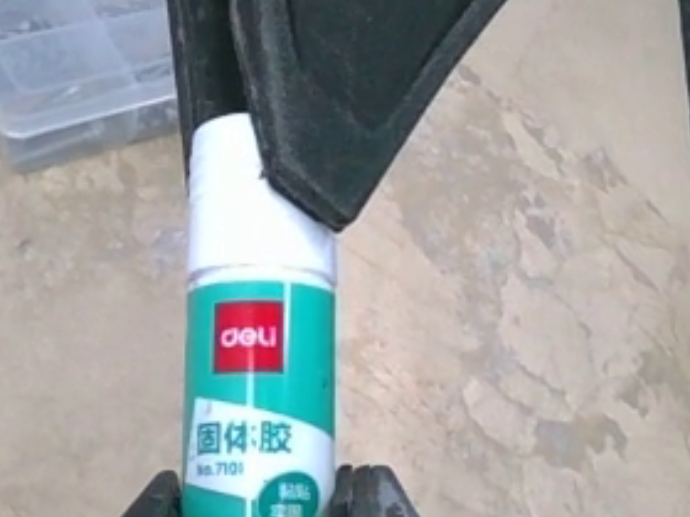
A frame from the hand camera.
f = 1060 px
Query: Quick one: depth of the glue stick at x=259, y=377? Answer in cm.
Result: Approx. 12.8cm
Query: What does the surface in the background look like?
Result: Tan, worn and blotchy
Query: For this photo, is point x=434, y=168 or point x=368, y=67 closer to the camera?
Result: Point x=368, y=67
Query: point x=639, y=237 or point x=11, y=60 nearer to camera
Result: Point x=11, y=60
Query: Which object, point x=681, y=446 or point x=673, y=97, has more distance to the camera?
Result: Point x=673, y=97
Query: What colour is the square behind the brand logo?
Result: Red
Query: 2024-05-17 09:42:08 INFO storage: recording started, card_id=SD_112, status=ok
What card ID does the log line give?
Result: SD_112
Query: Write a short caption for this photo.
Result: Gripper at a deli-brand tube
